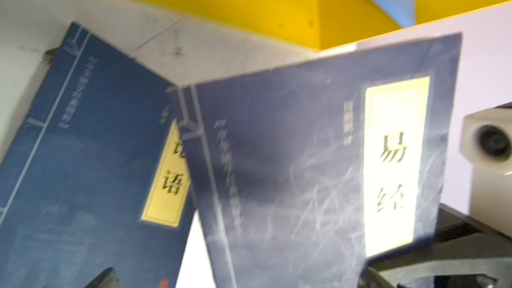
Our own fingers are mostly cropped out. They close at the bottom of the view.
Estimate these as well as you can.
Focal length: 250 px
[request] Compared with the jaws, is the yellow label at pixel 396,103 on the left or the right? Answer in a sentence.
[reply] To center on the yellow label at pixel 396,103, the arm must translate right.
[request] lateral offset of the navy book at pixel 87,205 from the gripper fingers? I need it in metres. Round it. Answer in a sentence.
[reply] The lateral move that lines the hand up with the navy book at pixel 87,205 is 0.10 metres left.
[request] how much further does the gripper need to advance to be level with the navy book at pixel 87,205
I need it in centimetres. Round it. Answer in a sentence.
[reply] The gripper's remaining advance to be level with the navy book at pixel 87,205 is 7 centimetres.
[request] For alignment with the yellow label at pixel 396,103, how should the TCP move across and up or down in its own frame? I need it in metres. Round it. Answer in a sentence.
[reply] The sideways and vertical offset from the gripper's axis to the yellow label at pixel 396,103 is 0.07 metres right and 0.05 metres up.
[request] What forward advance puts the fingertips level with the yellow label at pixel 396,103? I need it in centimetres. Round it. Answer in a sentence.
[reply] Depth-wise, along the approach, the yellow label at pixel 396,103 lies in front of the fingers by 5 centimetres.
